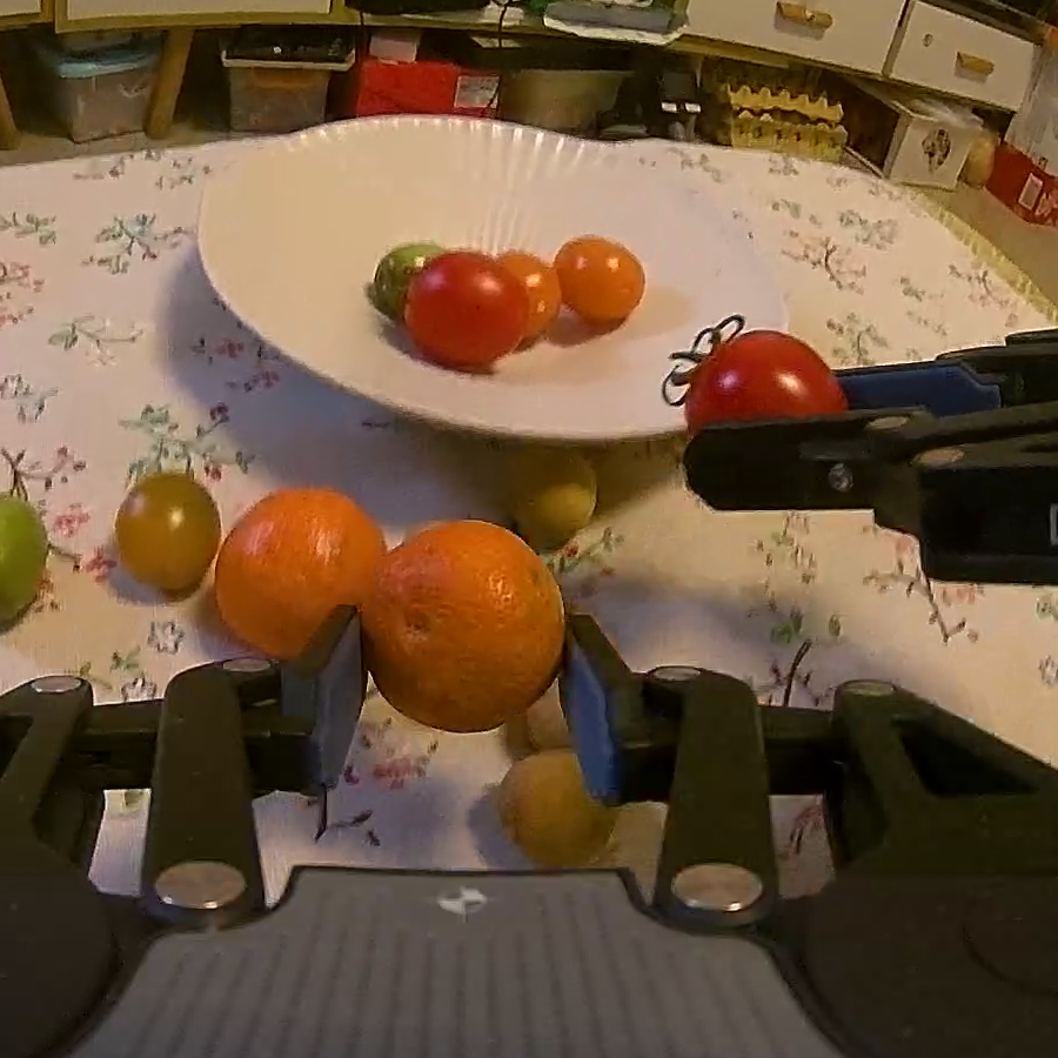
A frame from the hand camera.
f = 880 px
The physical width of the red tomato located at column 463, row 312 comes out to 40 mm.
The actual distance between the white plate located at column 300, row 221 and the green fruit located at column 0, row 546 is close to 173 mm.
